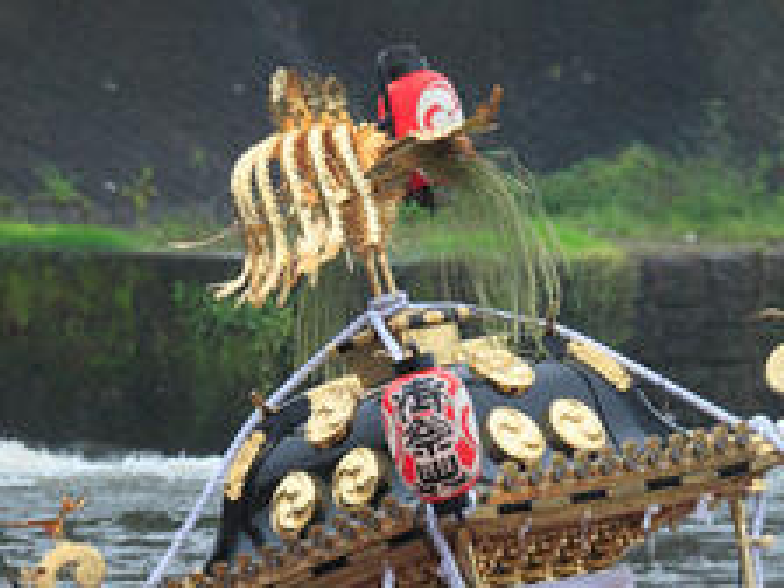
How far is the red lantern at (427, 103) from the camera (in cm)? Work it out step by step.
Edges: (378, 104), (462, 104)
True size ≈ 27.9 cm
Size in the image = 462 - 378 = 84 px
Focal length ≈ 5000 px
Depth = focal length × true size / size in the image = 5000 × 27.9 / 84 = 1660.7 cm
